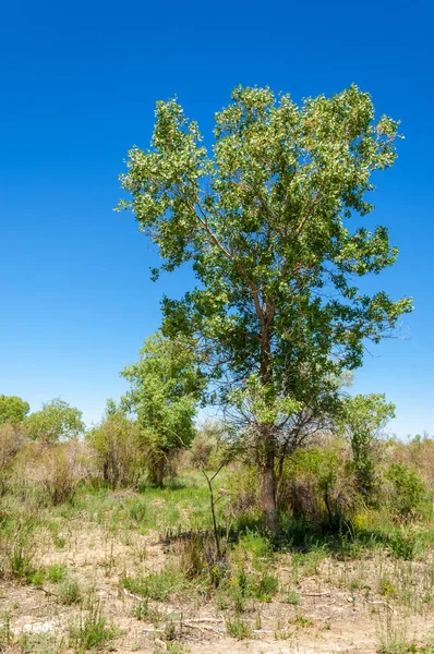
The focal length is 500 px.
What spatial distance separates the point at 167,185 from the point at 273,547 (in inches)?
348

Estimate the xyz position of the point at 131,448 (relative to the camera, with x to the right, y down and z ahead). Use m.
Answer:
(-3.74, 5.32, 21.66)

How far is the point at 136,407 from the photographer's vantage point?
25875 mm

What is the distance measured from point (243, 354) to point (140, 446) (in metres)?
12.5

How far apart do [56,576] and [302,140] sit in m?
10.5

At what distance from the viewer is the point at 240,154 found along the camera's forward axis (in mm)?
11461

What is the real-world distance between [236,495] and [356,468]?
12.7ft

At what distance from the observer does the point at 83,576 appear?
943 cm

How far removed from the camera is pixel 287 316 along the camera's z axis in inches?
459

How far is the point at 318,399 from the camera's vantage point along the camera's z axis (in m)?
12.3

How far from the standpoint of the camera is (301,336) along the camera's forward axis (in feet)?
37.6

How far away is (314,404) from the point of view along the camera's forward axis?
483 inches

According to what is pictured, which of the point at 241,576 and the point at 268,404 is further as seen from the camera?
the point at 268,404

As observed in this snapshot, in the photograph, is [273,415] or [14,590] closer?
[14,590]

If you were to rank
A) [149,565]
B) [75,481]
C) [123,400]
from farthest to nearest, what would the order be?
[123,400]
[75,481]
[149,565]

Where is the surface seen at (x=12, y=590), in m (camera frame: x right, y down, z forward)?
(-3.49, 4.49, 8.45)

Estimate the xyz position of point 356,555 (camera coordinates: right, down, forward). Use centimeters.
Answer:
(316, 519, 1125)

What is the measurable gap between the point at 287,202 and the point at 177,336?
4328 mm

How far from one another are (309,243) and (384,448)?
27.5ft

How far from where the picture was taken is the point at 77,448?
20.0m

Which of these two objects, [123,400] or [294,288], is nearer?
[294,288]

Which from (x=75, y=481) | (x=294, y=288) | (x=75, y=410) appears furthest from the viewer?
(x=75, y=410)

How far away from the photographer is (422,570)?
405 inches
